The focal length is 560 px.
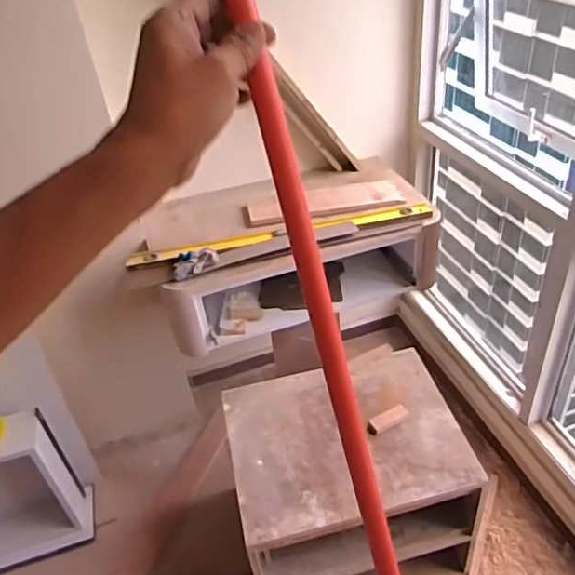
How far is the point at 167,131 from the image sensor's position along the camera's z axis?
1.083 ft

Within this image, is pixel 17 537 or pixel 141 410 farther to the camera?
pixel 141 410

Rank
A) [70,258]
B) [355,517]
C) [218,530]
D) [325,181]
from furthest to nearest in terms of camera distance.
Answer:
[325,181]
[218,530]
[355,517]
[70,258]

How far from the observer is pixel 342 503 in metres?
1.394

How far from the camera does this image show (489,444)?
6.535ft

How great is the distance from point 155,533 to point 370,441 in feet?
2.860

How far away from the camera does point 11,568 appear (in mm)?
1839

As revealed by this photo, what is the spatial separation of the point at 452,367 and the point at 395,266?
1.876 ft

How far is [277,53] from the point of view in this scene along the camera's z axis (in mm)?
2022

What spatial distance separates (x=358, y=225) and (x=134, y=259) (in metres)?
0.648

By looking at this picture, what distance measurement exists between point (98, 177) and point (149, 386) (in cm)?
197.3

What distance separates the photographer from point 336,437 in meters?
1.522

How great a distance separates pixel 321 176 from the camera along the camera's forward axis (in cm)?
200.7

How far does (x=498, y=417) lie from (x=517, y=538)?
403 millimetres

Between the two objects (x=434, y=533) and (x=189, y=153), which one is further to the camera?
(x=434, y=533)

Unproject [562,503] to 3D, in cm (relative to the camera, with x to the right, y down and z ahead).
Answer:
(86.3, 67.9, 168.7)

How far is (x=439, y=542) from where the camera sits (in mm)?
1485

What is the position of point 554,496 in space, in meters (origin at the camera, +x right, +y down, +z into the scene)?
(0.853, 0.668, 1.720)

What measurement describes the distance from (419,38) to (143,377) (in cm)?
156.3

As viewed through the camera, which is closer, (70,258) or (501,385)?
(70,258)

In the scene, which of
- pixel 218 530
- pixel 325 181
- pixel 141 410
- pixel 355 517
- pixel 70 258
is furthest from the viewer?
pixel 141 410

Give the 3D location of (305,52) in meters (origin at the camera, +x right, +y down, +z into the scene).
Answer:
(0.068, -0.841, 2.023)

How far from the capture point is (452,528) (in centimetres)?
148.1
